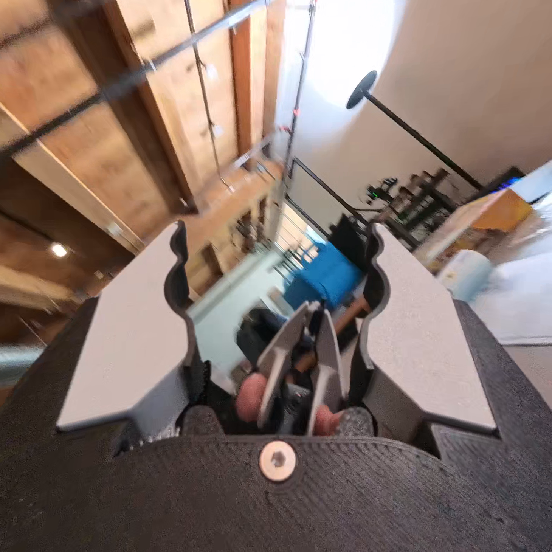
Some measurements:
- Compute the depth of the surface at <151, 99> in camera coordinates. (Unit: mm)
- 2802 mm or so.
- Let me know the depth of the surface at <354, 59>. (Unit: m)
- Roughly 2.880 m from the viewpoint.
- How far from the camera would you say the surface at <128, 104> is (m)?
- Roughly 2.918 m from the viewpoint.
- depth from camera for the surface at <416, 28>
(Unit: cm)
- 231.3 cm, roughly.
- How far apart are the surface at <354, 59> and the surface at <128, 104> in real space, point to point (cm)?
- It comes to 231.4 cm.
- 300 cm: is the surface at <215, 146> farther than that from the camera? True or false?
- true
